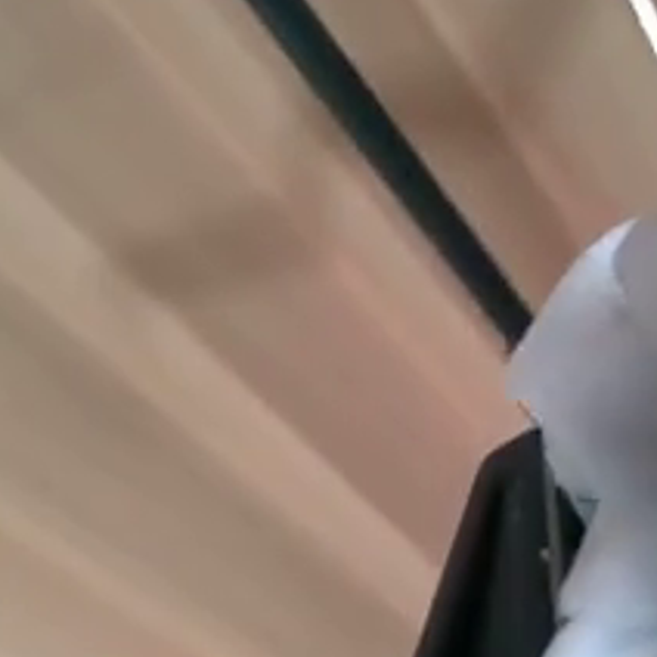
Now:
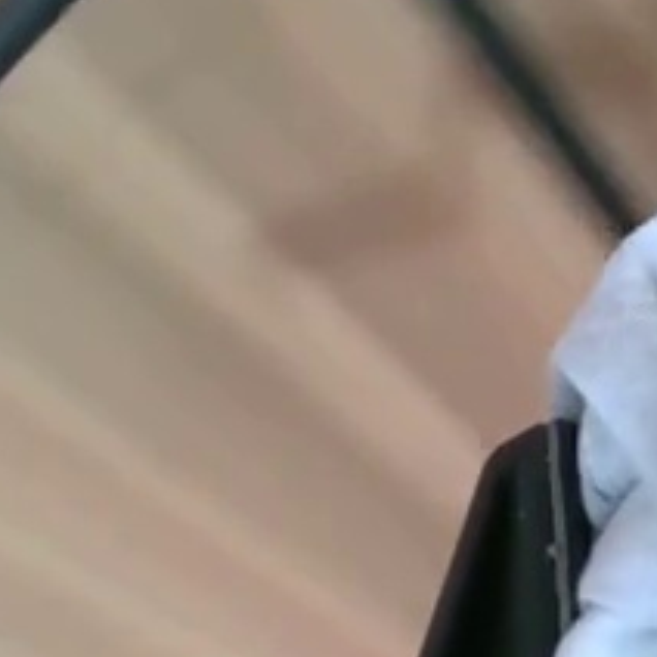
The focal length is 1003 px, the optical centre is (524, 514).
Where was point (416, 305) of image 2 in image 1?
[274, 333]
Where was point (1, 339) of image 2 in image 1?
out of view
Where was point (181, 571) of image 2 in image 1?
[34, 606]
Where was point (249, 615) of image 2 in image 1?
[106, 649]
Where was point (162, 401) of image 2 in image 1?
[14, 430]
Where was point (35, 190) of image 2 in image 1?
out of view
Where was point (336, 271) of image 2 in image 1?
[193, 299]
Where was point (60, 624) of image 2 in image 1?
out of view
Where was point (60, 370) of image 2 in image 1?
out of view
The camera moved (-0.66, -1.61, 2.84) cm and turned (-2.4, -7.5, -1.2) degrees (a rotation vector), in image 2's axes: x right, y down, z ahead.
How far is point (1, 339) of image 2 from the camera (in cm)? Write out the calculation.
Same point in image 1: out of view, so can't triangulate
Depth by eye ≈ 72.0 cm
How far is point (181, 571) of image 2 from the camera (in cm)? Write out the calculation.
Same point in image 1: (34, 606)
Lens distortion: small
Without the rotation = (34, 606) rotated by (2.4, 7.5, 1.2) degrees = (187, 552)
Shift in y = 552 − 571 = -19 px
Pixels from centre = 552 − 514 = 38 px
Depth = (focal length × move down − pixels from centre × move ahead) ÷ shift = (1003 × (-1.61) − 38 × 2.84) ÷ (-19) = (-1614.83 − 107.92) ÷ (-19) = -1722.75 ÷ (-19) = 90.7 cm
